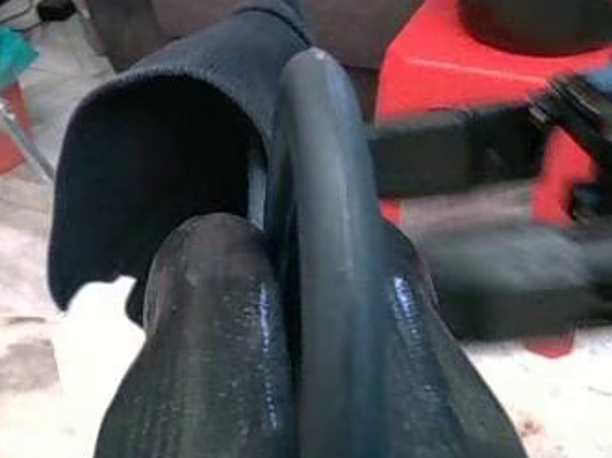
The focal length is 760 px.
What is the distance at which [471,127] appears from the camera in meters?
0.208

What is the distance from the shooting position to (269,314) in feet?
0.238

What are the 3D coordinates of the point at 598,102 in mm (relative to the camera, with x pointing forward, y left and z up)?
(192, -72, 31)

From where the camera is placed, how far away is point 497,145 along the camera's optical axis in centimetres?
21.4

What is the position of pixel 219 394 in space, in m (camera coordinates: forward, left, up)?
(0.063, 0.007, -0.014)

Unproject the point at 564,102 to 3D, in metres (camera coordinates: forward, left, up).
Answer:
(0.204, -0.068, 0.033)

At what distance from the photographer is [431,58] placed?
3.394ft

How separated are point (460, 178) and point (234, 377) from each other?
6.27 inches

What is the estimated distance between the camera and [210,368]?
65mm

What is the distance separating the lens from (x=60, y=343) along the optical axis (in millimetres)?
1204

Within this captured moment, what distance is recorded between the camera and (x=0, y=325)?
1241mm

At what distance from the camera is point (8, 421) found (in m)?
1.099

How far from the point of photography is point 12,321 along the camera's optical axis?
124.6 centimetres
